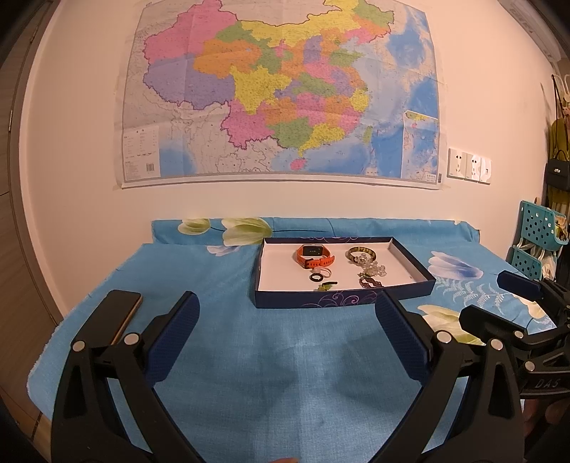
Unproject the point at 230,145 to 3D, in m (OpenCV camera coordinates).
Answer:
(-0.132, -0.200, 0.478)

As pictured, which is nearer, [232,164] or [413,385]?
[413,385]

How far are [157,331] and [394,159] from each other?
587mm

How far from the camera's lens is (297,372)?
0.651ft

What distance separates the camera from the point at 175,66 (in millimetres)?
392

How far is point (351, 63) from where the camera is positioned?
40.7 centimetres

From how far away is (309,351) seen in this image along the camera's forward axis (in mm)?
227

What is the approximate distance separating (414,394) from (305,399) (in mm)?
117

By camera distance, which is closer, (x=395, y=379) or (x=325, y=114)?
(x=395, y=379)

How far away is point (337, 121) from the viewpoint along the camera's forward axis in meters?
0.46

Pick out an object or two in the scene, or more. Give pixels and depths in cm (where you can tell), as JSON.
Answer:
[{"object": "black ring", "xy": [315, 277]}, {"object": "shallow dark blue box", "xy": [314, 299], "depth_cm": 29.5}, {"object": "orange watch", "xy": [314, 257]}, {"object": "black phone", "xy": [119, 313], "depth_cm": 23.6}, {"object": "green-gold bangle", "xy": [361, 253]}, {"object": "large map", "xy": [281, 89], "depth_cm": 43.2}]

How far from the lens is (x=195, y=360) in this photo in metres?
0.20

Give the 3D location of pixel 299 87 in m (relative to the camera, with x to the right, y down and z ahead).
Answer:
(0.029, -0.331, 0.430)

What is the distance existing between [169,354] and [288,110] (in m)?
0.51

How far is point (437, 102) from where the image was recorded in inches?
17.19

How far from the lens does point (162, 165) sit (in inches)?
19.11

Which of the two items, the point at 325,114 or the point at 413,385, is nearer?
the point at 413,385

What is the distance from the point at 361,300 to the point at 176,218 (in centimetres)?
48.7
